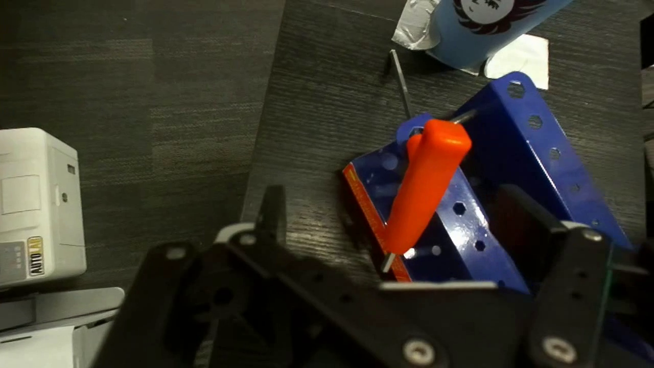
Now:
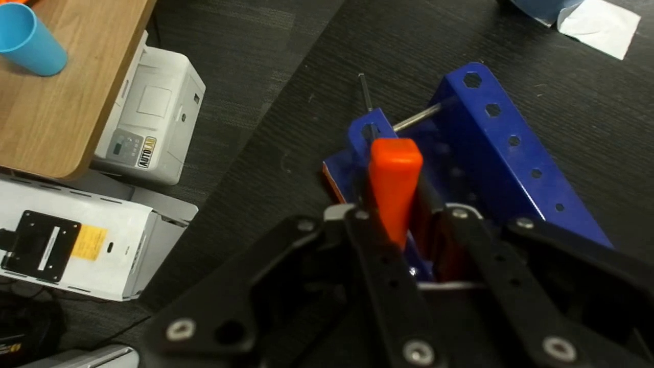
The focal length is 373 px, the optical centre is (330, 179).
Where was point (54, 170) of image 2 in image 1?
out of view
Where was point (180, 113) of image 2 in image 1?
[58, 194]
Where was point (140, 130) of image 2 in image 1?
[16, 234]
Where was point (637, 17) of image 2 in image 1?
[547, 41]
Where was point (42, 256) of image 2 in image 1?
out of view
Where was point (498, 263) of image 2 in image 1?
on the gripper
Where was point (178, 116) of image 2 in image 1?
[57, 199]
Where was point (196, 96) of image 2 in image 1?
[69, 166]
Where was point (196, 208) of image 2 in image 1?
[120, 290]
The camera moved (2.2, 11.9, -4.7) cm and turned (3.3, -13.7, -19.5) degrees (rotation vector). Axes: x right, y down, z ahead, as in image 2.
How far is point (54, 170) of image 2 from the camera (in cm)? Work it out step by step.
Match in image 1: out of view, so can't triangulate
Estimated depth ≈ 56.8 cm
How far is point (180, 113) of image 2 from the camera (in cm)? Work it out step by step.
Match in image 1: (58, 194)
Lens distortion: small
Without the rotation = (58, 194) rotated by (-3.3, 13.7, 19.5) degrees = (181, 146)
Disparity in y = 146 - 113 = 33 px
Pixels from centre = 146 - 179 = -33 px
Depth = (focal length * move down - pixels from centre * move ahead) / disparity = (373 * 11.9 - (-33) * (-4.7)) / 33 = (4438.7 - 155.1) / 33 = 4283.6 / 33 = 129.8 cm
